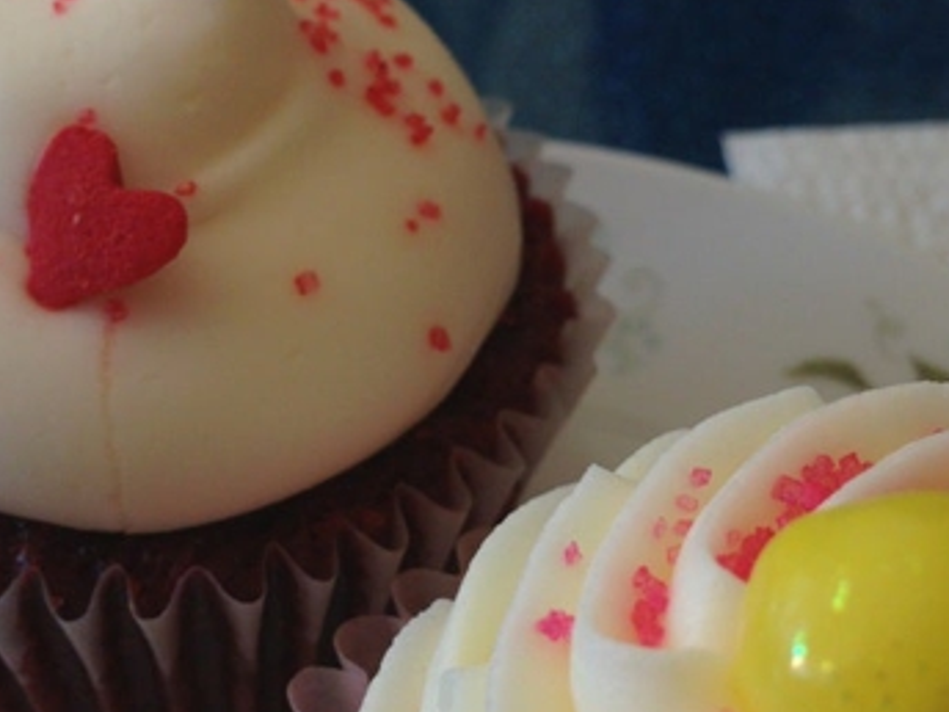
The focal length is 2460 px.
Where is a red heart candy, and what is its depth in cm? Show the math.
Pixel: (95, 222)
Edges: (73, 125), (108, 291)
Apparent size = √((108 − 73)² + (291 − 125)²) = 170 px
Physical size ≈ 1.3 cm
Depth = focal length × physical size ÷ apparent size = 2460 × 1.3 ÷ 170 = 18.8 cm
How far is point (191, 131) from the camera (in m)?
0.196
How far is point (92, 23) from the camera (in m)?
0.197
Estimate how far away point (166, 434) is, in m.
0.189
